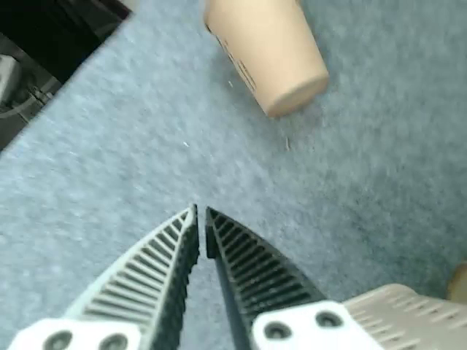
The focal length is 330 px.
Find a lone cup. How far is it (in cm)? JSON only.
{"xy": [266, 50], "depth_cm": 22.0}
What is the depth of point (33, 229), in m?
0.266
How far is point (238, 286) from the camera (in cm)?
9.3
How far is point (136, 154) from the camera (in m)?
0.277
